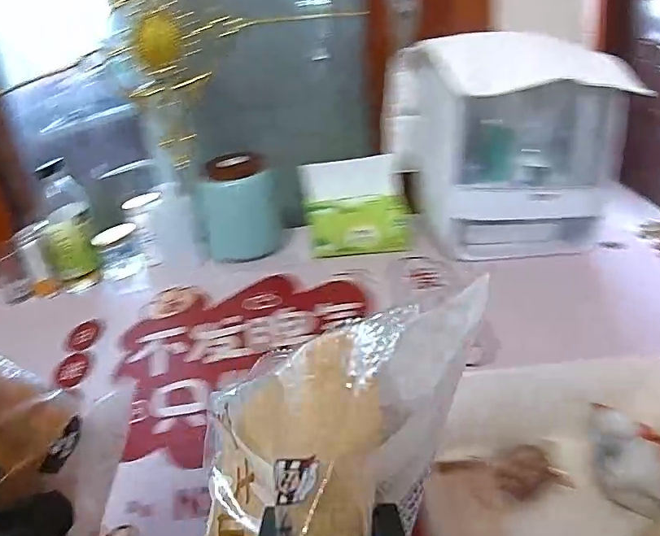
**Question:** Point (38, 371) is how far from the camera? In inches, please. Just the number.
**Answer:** 21.0

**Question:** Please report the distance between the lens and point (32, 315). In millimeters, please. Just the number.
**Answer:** 646

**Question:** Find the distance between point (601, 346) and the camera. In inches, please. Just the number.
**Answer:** 19.6

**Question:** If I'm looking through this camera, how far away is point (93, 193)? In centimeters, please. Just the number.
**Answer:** 70.3

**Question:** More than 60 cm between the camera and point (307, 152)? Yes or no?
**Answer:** Yes.

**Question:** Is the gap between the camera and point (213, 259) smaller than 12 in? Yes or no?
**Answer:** No.

